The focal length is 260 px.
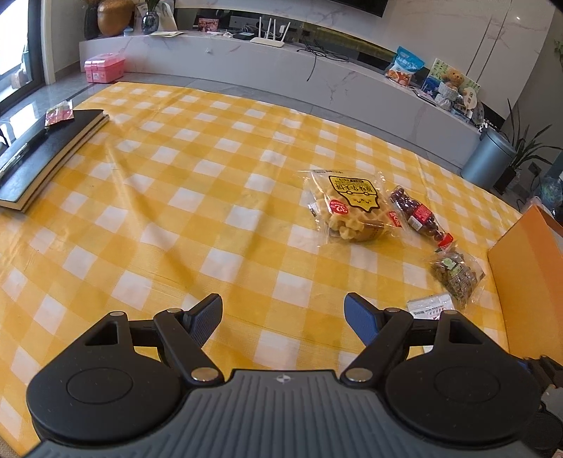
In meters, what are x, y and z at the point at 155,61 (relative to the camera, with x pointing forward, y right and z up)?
(1.365, -0.883, 1.198)

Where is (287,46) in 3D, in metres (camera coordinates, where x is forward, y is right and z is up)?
(1.281, 0.026, 1.121)

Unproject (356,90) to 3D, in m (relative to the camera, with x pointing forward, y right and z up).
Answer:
(1.324, 0.423, 0.838)

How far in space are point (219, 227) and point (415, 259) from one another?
0.212 meters

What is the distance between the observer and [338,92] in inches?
53.58

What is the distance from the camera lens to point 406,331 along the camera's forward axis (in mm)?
81

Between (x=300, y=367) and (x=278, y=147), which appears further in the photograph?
(x=278, y=147)

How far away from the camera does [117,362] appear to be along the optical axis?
2.22 inches

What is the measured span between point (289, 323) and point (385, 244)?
0.472ft

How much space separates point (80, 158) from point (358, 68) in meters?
1.560

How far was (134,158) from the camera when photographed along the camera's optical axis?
27.6 centimetres

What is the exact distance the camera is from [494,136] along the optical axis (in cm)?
111.2

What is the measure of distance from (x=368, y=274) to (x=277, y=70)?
148.1 centimetres

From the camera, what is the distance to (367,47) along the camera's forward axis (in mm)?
1298

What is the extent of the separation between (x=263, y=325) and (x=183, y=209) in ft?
0.446

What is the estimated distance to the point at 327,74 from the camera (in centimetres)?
129.5

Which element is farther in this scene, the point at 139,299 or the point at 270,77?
the point at 270,77

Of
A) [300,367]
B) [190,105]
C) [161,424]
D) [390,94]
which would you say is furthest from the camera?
[390,94]

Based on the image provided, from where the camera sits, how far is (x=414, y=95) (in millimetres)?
1258

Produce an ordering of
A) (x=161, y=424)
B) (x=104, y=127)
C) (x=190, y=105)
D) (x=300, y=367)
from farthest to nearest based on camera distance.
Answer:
(x=190, y=105) > (x=104, y=127) > (x=300, y=367) > (x=161, y=424)

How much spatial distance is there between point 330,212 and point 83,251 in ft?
0.775

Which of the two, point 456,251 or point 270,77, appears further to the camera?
point 270,77

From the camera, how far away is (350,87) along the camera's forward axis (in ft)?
4.327
